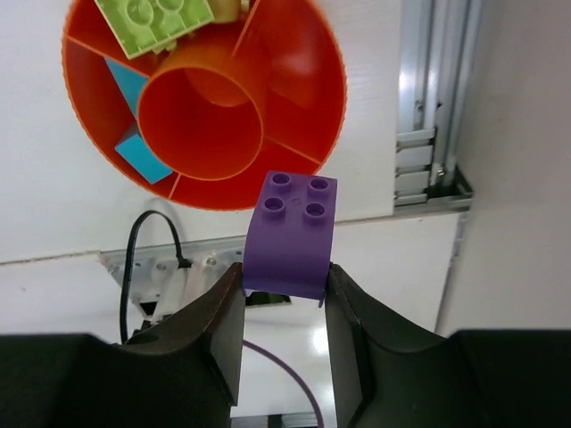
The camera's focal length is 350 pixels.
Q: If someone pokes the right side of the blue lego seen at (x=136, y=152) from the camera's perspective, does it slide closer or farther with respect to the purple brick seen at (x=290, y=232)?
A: farther
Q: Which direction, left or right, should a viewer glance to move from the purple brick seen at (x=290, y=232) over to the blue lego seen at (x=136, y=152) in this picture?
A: left
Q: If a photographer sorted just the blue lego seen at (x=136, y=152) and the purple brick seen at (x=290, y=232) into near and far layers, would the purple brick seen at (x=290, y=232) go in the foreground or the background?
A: the foreground
